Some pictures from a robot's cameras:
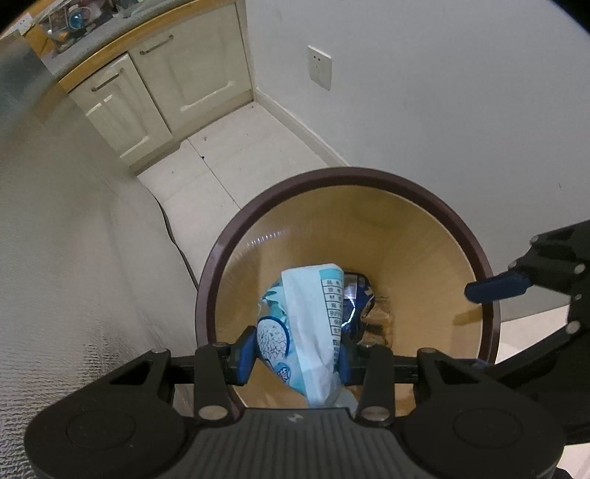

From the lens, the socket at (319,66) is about 21 inches away.
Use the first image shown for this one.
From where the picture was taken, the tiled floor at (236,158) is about 34 inches away.
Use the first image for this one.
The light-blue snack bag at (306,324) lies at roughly 4 inches from the camera.
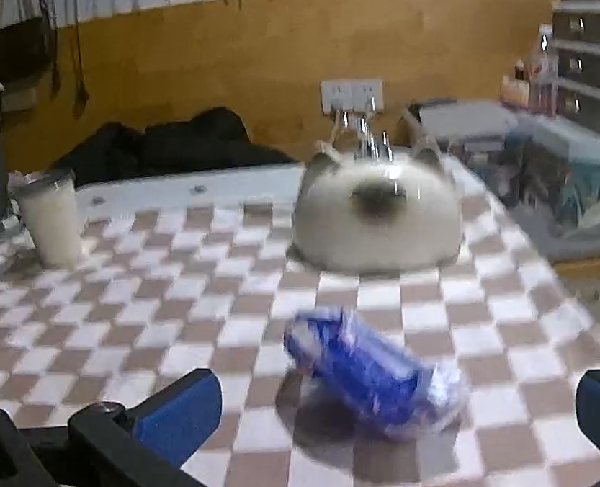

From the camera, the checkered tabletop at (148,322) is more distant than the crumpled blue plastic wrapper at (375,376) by 7 inches.
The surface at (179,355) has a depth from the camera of 17 inches.
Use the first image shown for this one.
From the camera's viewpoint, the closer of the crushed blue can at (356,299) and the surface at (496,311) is the surface at (496,311).
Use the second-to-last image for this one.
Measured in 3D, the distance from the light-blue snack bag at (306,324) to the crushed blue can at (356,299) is 12 inches.
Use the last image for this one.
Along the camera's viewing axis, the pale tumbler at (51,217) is 23 inches out.
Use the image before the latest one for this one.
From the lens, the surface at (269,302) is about 5 inches away.
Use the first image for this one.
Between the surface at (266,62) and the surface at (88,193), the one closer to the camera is the surface at (88,193).
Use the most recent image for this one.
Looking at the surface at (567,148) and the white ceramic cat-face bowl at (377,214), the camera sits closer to the white ceramic cat-face bowl at (377,214).
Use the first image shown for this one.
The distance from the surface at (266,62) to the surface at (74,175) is 27 inches.
